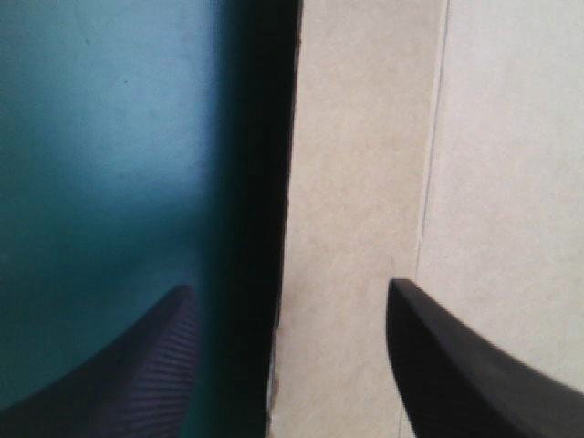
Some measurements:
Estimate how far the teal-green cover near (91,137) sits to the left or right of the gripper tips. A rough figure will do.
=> 0.06 m left.
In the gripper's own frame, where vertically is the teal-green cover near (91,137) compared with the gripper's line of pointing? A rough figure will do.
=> 0.04 m up.
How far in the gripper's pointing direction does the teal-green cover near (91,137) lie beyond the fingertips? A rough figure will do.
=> ~0.04 m.
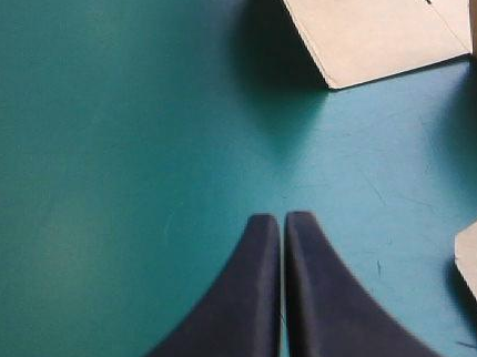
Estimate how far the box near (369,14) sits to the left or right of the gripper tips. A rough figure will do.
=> 0.07 m right.
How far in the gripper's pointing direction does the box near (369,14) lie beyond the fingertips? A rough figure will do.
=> ~0.32 m.
